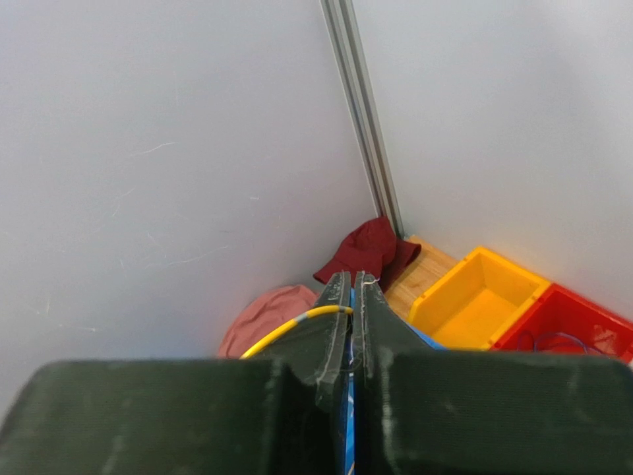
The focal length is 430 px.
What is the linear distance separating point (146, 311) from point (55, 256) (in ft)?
0.476

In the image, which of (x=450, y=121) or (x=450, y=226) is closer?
(x=450, y=121)

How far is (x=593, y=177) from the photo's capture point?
0.410 meters

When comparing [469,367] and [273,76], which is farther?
[273,76]

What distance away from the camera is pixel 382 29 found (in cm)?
55.1

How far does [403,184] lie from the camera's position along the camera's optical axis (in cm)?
71.9

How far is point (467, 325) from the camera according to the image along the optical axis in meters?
0.614

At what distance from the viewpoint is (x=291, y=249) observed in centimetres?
73.2

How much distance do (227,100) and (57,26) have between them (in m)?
0.193

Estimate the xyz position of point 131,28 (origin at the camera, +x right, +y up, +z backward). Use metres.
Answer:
(-0.205, 0.232, -0.487)

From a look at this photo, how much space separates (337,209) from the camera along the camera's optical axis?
751 mm

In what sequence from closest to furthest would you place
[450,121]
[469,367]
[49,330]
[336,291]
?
[469,367] → [336,291] → [450,121] → [49,330]

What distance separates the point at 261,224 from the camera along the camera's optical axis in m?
0.681

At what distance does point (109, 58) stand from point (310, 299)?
41.5 centimetres

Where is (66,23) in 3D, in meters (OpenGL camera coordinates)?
(-0.257, 0.221, -0.457)

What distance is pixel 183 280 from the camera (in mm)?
650
